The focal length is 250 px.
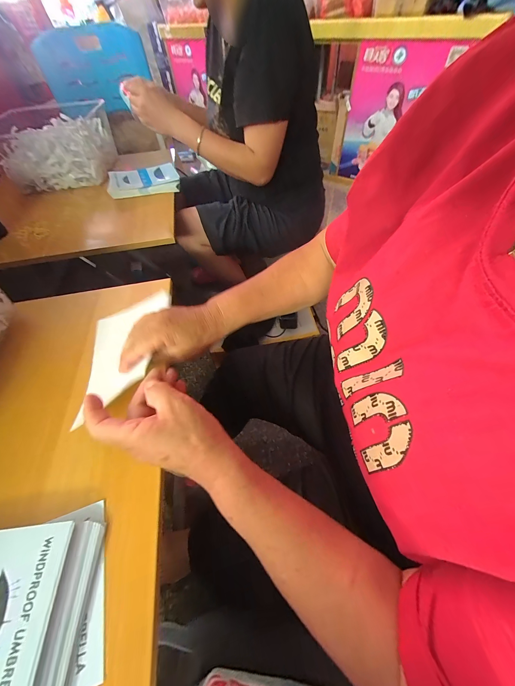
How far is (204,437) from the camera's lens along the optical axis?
0.645 ft

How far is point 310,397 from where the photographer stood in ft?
1.413

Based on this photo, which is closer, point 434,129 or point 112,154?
point 434,129

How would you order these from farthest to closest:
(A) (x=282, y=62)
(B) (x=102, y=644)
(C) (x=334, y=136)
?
(C) (x=334, y=136), (A) (x=282, y=62), (B) (x=102, y=644)

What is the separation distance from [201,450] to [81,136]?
92.5cm

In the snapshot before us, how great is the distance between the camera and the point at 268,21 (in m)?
0.522

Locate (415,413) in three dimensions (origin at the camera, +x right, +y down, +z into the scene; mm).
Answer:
(91, 40, 146)

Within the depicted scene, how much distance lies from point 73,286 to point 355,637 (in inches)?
38.62

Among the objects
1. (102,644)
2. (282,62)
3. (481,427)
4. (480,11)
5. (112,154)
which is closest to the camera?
(481,427)

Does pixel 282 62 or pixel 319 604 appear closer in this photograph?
pixel 319 604

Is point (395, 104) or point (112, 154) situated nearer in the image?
point (112, 154)

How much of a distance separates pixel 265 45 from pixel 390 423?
778mm

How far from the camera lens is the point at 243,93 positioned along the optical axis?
0.552 meters

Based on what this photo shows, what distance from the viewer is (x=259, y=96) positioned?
0.592 meters

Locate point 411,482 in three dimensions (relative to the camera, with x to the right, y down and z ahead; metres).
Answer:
(0.088, 0.079, 0.144)

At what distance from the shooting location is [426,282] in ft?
0.552

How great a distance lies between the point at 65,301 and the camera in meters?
0.426

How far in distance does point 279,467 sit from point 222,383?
1.217ft

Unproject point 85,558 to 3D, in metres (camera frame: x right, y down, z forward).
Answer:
(-0.148, 0.186, 0.218)

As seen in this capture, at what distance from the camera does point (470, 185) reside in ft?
0.492

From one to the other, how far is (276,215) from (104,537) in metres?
0.883

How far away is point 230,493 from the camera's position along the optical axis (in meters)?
0.187

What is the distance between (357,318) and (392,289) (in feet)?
0.116
